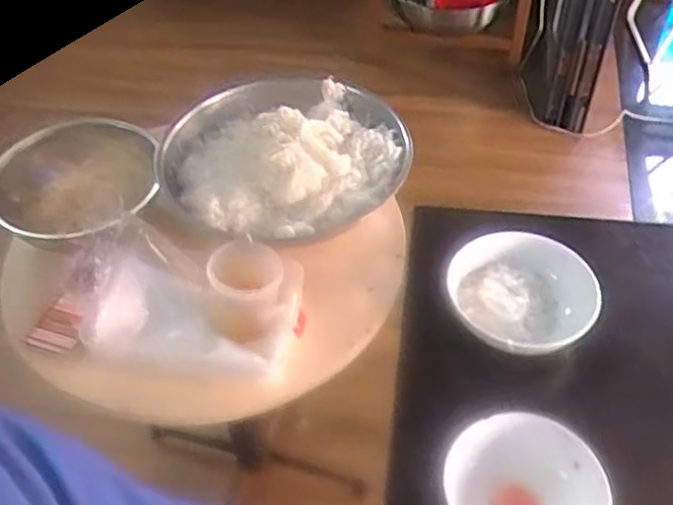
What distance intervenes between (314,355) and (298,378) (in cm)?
3.3

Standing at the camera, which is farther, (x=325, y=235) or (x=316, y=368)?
(x=325, y=235)

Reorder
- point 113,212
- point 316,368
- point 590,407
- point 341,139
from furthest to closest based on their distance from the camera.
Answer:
point 590,407
point 341,139
point 113,212
point 316,368

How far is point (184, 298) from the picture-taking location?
0.901 meters

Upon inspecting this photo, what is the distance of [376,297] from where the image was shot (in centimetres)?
96.7

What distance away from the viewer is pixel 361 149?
98.9cm

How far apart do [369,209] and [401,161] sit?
0.089 meters

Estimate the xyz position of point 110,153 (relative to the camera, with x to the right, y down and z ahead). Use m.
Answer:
(-0.346, -0.152, 1.053)

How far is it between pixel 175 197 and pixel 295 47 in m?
1.756

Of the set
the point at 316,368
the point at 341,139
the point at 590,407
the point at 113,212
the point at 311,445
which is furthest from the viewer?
the point at 311,445

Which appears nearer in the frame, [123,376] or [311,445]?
[123,376]

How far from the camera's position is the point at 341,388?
5.008 feet

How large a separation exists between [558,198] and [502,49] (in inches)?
22.17

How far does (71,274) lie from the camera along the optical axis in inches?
34.78

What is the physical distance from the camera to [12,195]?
1008 millimetres

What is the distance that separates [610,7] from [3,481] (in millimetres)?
2227

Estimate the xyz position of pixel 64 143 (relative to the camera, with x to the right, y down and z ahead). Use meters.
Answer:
(-0.439, -0.176, 1.109)

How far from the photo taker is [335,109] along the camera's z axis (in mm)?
1045

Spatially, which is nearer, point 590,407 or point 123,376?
point 123,376

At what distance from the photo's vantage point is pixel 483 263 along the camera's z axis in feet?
3.193

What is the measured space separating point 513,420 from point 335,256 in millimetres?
342

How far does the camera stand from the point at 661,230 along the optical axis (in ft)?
3.464

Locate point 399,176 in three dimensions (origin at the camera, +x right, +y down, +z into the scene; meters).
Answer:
(0.088, -0.106, 0.956)
